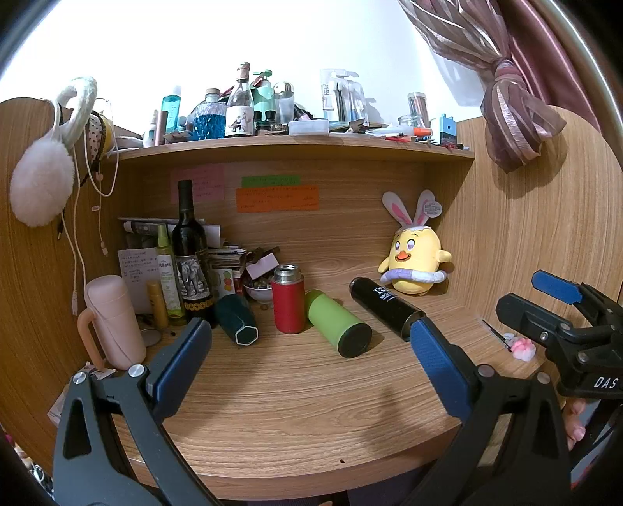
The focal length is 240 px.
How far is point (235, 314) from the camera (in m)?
0.40
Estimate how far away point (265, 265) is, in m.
0.55
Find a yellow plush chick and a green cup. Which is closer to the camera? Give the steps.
Yellow plush chick: at (416, 253), depth ≈ 53.9 cm
Green cup: at (345, 331), depth ≈ 34.8 cm
Compare the depths: 34.8 < 53.9
Closer to the camera: green cup
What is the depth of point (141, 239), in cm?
42.6
